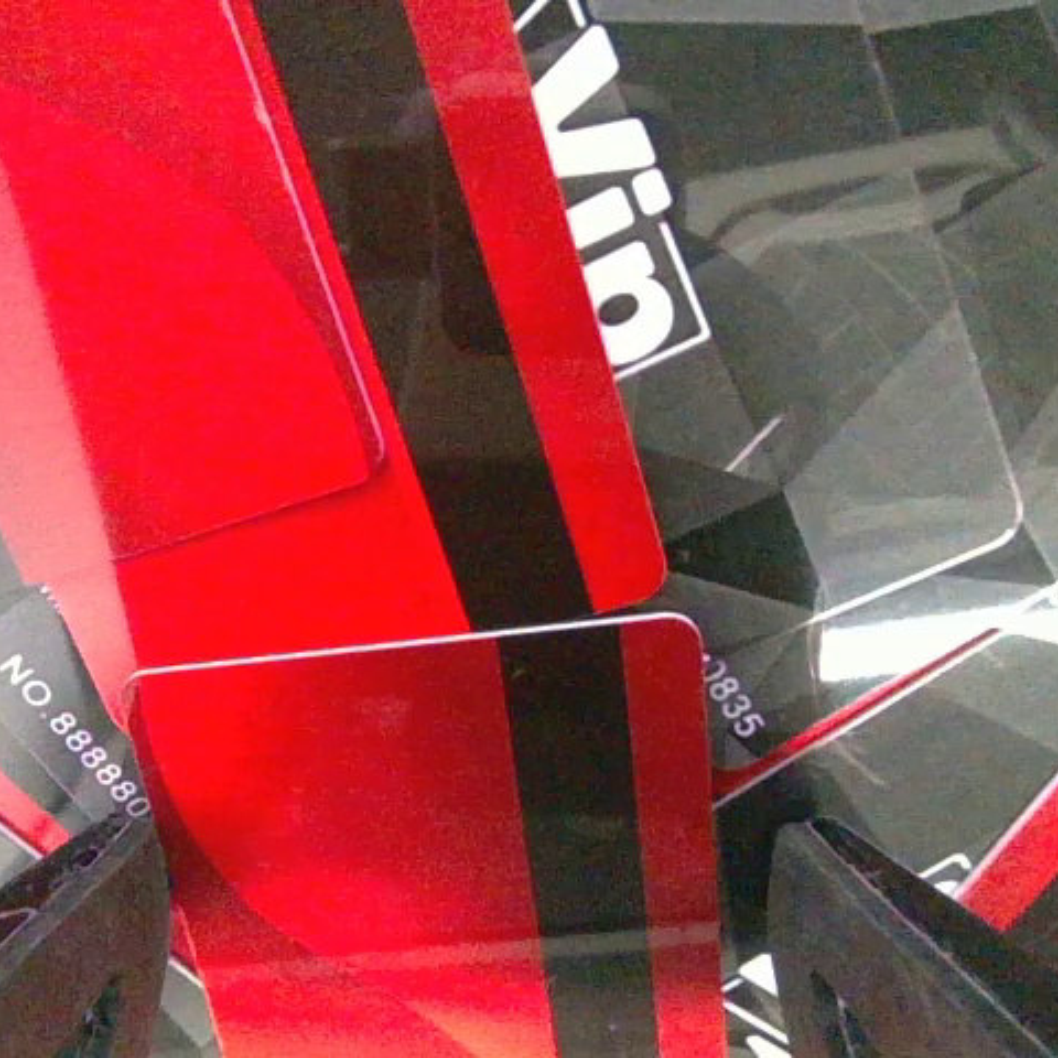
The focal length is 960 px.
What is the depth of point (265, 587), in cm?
8.7
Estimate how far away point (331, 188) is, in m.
0.08
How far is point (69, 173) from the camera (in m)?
0.08
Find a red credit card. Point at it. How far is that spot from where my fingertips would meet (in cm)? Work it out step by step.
Where the fingertips would meet: at (474, 871), depth ≈ 9.5 cm
Red credit card: at (435, 799), depth ≈ 9.0 cm
Ahead = object depth - fingertip depth = 9.0 - 9.5 = -0.5 cm
Right of the fingertips ≈ -0.4 cm
Down from the fingertips ≈ -0.9 cm
Distance = sqrt(ahead^2 + right^2 + down^2) = sqrt((-0.5)^2 + (-0.4)^2 + (-0.9)^2) = 1.1 cm
